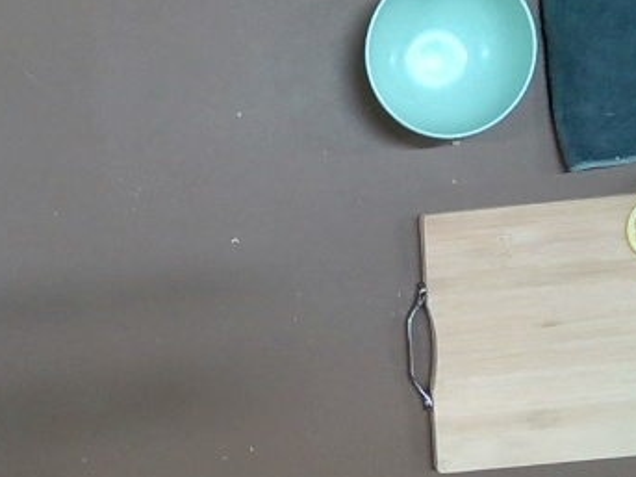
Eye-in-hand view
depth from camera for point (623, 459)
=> I'd say 67.7 cm.
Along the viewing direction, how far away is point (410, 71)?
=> Approximately 61.3 cm.
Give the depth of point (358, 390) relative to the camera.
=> Maybe 65.2 cm.
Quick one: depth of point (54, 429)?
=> About 63.2 cm from the camera.
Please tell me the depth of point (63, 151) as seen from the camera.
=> Roughly 60.8 cm from the viewpoint.
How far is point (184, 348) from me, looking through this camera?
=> Close to 63.4 cm.
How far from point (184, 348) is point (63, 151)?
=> Estimated: 20.2 cm.
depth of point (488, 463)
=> Looks like 66.0 cm.
